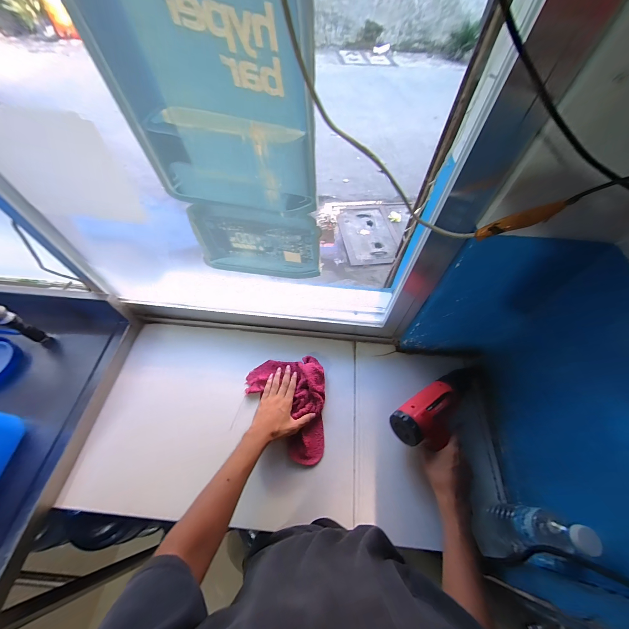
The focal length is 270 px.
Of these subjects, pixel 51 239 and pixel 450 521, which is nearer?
pixel 450 521

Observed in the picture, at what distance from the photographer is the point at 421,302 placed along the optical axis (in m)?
0.567

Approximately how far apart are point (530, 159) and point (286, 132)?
0.280m

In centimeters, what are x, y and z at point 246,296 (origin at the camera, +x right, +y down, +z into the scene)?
(-22.0, -6.0, 86.2)

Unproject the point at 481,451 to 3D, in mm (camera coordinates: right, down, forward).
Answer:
(359, 295, 572)

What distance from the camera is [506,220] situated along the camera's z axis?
0.327 metres

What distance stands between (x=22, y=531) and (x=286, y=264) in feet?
2.169

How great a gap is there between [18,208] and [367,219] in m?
2.299

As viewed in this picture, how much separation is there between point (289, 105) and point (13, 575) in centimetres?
84.0

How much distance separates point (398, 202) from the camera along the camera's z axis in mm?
2493

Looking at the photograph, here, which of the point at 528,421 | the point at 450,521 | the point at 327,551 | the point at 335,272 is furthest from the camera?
the point at 335,272

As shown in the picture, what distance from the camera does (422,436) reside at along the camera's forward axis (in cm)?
51.3

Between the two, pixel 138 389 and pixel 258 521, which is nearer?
pixel 258 521

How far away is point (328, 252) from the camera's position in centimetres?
226.0

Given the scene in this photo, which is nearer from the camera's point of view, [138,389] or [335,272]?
[138,389]

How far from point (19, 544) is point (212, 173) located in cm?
70.2

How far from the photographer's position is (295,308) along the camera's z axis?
86.5 cm

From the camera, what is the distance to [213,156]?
360 millimetres

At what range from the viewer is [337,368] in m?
0.673

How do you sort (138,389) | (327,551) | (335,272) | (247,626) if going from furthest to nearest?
(335,272)
(138,389)
(327,551)
(247,626)

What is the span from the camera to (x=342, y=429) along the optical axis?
0.597 metres

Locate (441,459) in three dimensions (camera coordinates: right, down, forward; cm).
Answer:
(24.3, 27.6, 50.7)

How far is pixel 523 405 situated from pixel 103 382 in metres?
0.915
